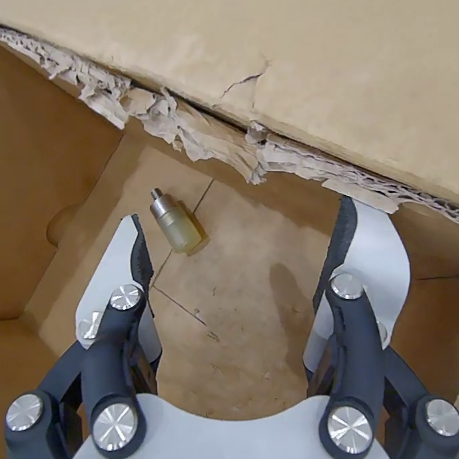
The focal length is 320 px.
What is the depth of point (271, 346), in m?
0.240
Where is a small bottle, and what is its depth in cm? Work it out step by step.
Position in the image: (177, 228)
Edges: (155, 188), (192, 250)
Span in pixels = √((192 − 155)² + (250 − 188)²) = 72 px
True span ≈ 6.3 cm
Depth = focal length × true span / span in pixels = 320 × 6.3 / 72 = 28.0 cm
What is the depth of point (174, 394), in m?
0.257
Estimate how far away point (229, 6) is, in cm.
12.8
